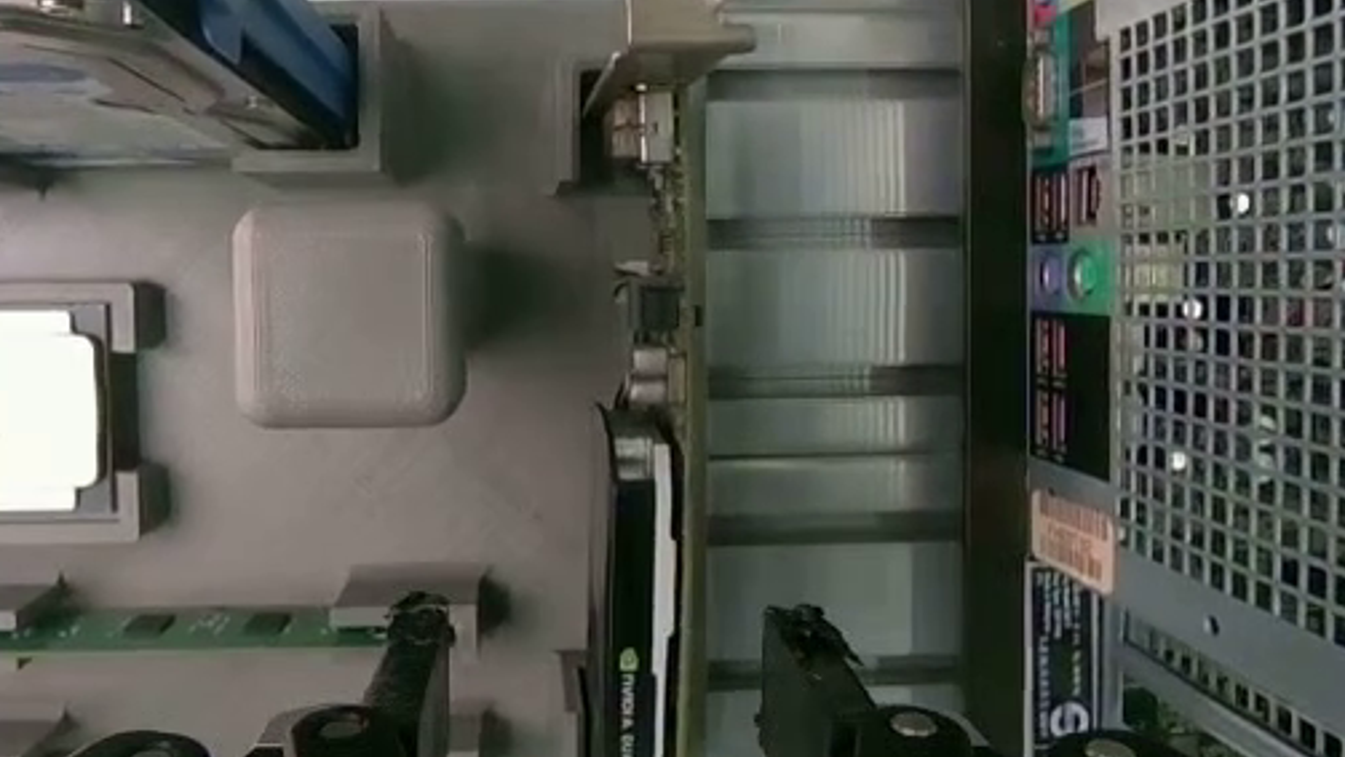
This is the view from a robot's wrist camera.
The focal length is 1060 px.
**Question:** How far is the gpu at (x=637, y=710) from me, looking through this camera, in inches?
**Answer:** That's 8 in.

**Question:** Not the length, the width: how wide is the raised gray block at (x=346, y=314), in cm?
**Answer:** Probably around 3 cm.

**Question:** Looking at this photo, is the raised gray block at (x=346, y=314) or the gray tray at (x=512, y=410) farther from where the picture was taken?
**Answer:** It's the gray tray.

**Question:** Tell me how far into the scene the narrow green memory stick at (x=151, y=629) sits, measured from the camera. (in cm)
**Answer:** It's about 26 cm away.

